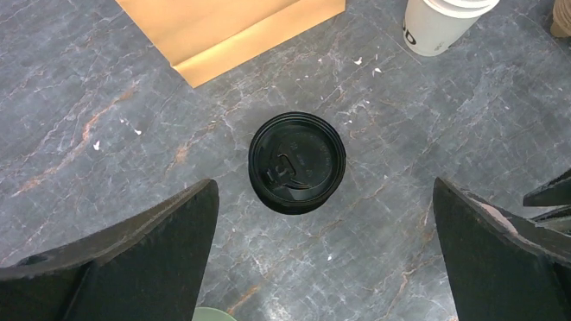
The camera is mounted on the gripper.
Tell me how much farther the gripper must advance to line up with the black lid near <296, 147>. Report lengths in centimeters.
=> 14.7 cm
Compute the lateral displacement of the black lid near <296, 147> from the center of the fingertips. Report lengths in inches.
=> 1.1 in left
